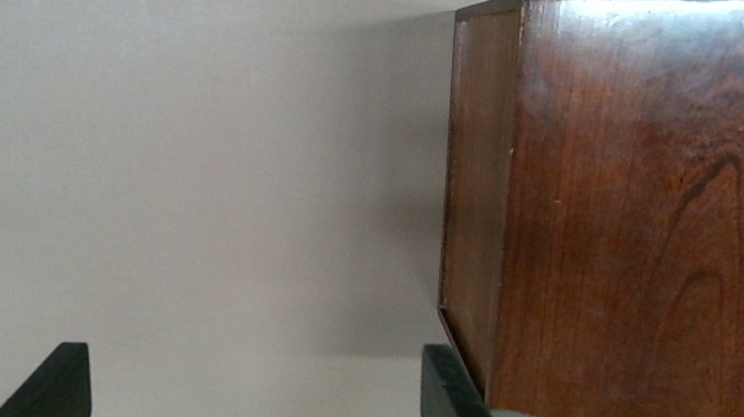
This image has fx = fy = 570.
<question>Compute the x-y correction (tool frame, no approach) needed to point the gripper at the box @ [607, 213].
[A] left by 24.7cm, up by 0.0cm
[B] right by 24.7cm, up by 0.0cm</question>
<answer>B</answer>
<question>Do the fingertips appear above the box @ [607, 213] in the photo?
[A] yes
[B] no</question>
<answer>B</answer>
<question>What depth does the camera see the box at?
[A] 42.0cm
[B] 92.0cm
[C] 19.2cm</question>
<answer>A</answer>
